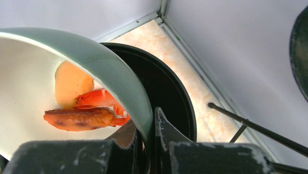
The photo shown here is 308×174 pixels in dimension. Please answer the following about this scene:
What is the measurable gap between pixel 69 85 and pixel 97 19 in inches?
15.15

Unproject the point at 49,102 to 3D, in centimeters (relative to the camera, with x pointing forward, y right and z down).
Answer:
(16.6, -11.1, 1.5)

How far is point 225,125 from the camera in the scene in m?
0.492

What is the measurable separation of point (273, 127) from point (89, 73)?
0.556m

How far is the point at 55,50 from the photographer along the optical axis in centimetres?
7.5

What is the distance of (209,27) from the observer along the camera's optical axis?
458 mm

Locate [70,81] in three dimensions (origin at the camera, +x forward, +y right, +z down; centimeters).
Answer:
(15.2, -8.1, -0.6)

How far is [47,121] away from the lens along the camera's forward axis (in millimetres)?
171

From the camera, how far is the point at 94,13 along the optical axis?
0.440 m

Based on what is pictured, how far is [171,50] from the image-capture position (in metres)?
0.549

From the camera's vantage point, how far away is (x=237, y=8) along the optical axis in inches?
14.17

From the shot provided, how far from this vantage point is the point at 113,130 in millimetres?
180

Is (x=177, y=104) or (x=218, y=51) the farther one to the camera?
(x=218, y=51)

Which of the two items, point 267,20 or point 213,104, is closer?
point 267,20

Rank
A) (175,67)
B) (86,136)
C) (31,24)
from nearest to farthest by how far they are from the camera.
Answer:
(86,136) → (31,24) → (175,67)

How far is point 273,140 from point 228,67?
0.878 feet

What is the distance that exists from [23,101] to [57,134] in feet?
0.159

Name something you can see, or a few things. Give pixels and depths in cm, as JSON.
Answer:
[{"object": "red shrimp", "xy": [98, 99], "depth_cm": 15.4}, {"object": "bowl", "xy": [109, 69], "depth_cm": 9.0}, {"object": "pale orange slice", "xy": [70, 83], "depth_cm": 15.3}]
